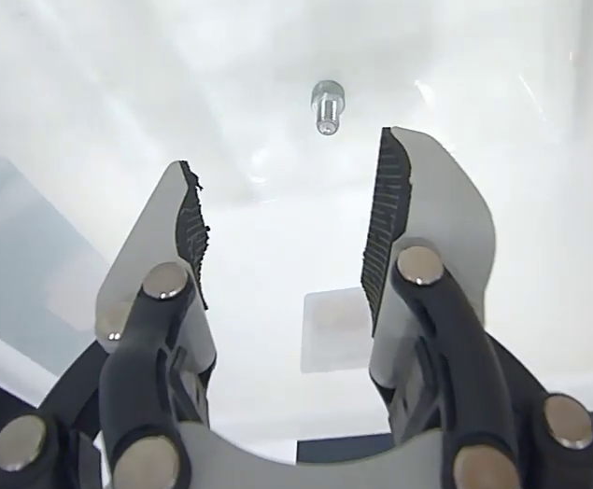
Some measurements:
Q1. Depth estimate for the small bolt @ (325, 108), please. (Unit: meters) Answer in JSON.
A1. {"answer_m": 0.156}

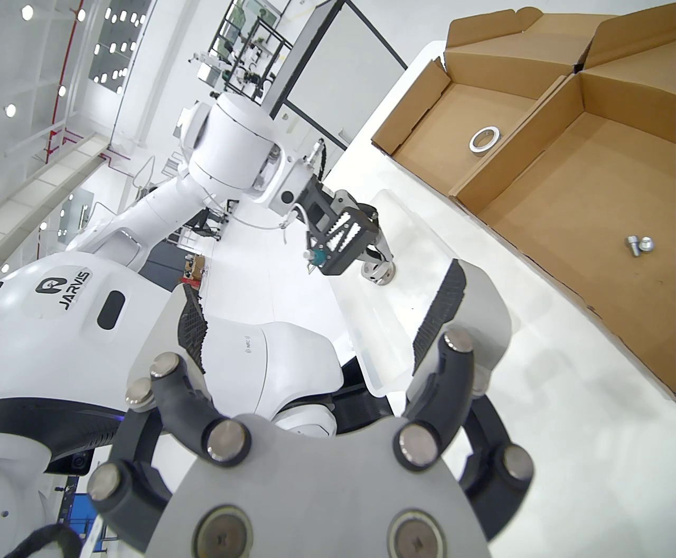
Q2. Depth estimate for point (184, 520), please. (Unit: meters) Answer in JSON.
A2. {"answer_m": 0.043}

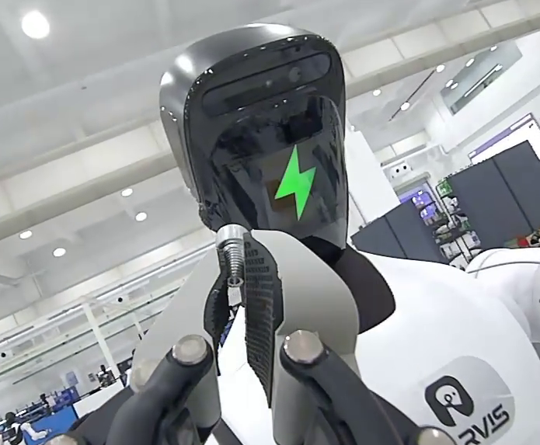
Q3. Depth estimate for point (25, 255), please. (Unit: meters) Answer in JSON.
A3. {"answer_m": 5.846}

